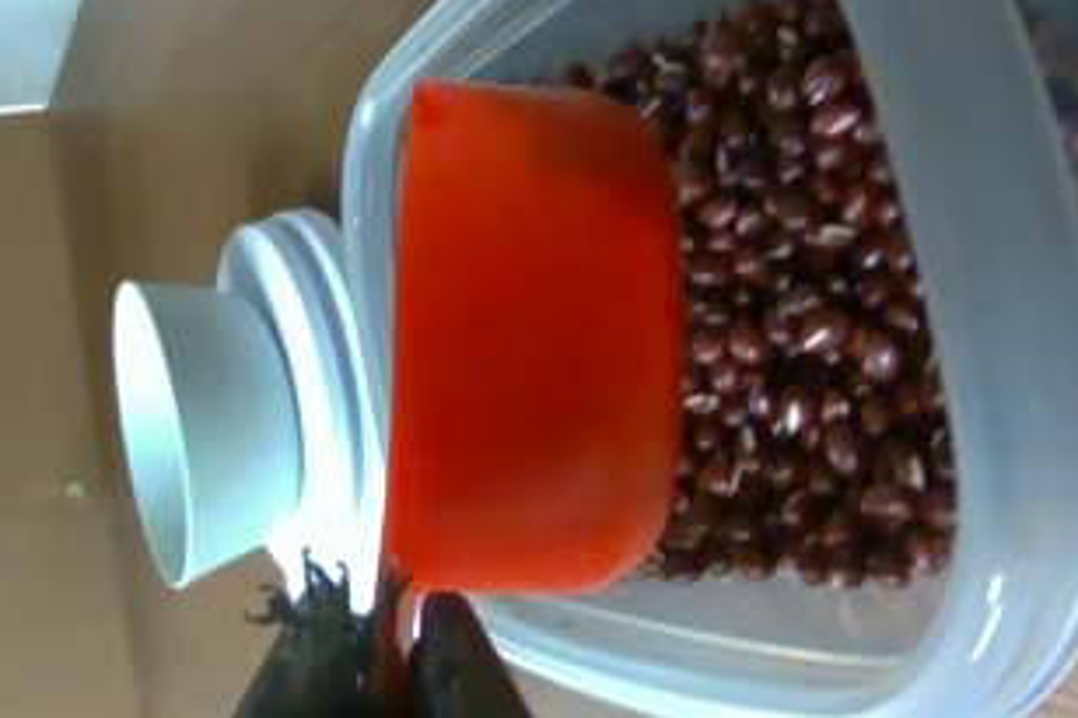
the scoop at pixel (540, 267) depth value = 4.3 in
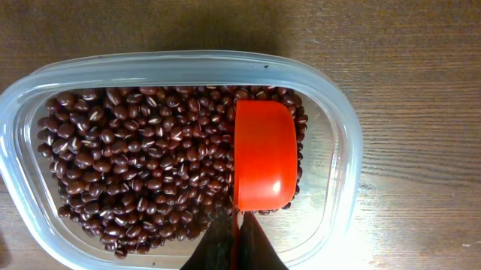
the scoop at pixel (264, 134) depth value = 4.3 in
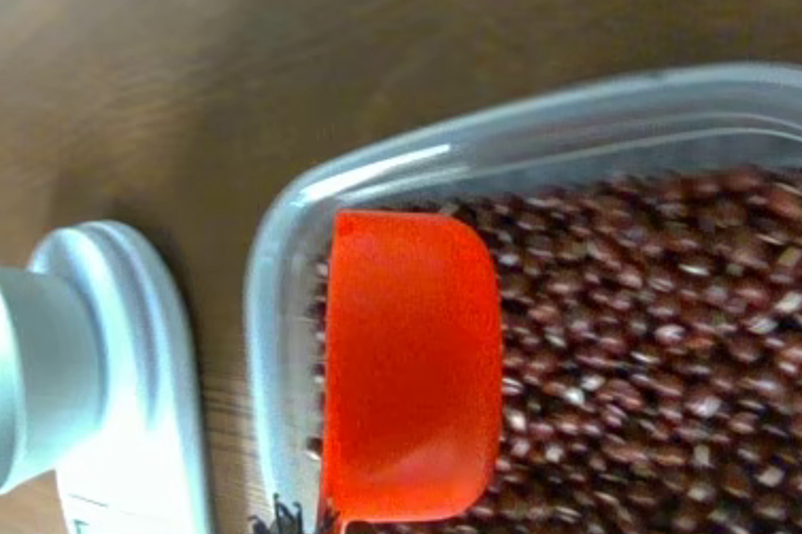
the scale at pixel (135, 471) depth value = 14.3 in
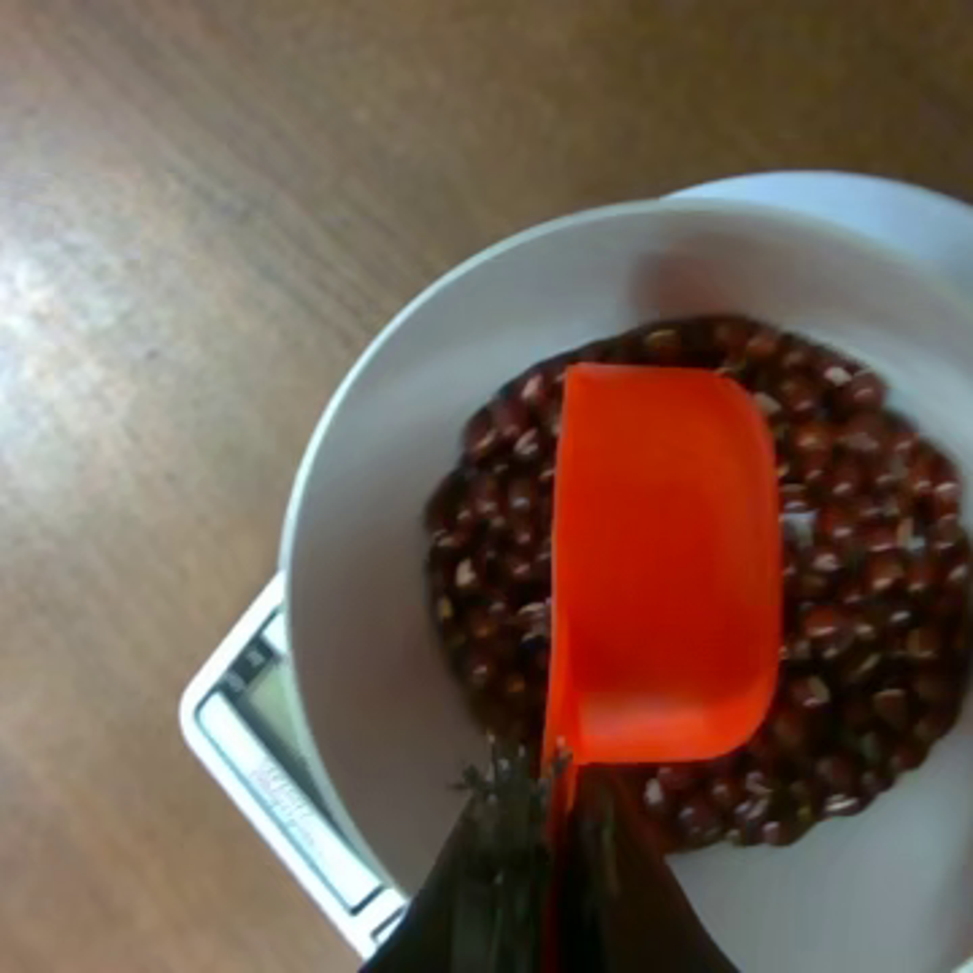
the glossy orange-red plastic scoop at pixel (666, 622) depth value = 4.1 in
